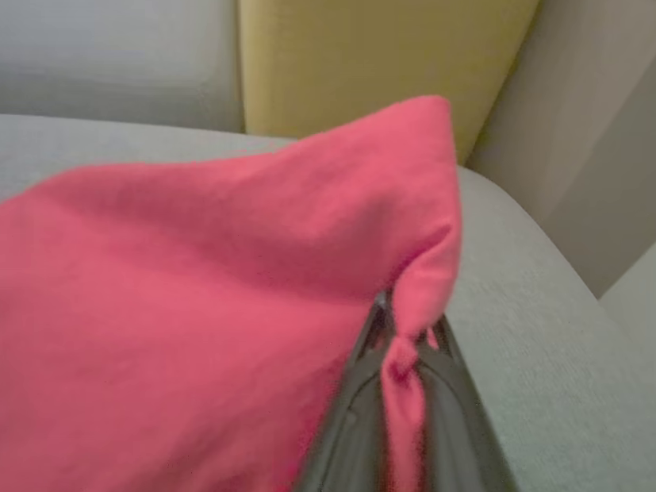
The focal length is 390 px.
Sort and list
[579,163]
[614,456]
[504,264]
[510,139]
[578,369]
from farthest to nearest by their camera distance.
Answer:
[510,139]
[579,163]
[504,264]
[578,369]
[614,456]

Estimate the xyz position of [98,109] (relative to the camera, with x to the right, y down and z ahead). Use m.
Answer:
(-0.235, -0.143, 0.443)

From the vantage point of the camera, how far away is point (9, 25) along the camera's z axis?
46.4 centimetres

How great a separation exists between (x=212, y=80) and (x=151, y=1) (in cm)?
17.2

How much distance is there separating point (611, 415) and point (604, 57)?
289 millimetres

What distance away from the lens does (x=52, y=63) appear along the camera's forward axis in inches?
17.22

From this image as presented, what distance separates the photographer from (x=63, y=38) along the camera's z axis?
46.5 centimetres

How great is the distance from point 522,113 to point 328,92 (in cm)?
21.3

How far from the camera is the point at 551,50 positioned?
35.2 centimetres

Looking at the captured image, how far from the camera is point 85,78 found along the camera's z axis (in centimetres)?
44.0

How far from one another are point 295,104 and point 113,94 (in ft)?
0.627

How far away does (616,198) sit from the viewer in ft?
1.177

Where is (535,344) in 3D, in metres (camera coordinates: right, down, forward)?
(0.123, 0.060, 0.219)

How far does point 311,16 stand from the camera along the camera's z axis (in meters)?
0.361

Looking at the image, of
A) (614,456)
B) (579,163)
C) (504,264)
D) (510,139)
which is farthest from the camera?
(510,139)

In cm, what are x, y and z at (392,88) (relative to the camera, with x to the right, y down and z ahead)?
(6.8, -16.9, 41.0)

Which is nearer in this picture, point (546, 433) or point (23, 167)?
point (546, 433)

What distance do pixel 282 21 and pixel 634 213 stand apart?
0.413 m

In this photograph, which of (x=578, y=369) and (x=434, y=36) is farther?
(x=434, y=36)

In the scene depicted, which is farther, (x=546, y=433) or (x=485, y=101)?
(x=485, y=101)

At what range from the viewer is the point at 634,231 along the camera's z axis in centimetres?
39.6

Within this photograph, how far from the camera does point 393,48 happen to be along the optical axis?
379mm

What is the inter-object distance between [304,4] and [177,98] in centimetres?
19.3
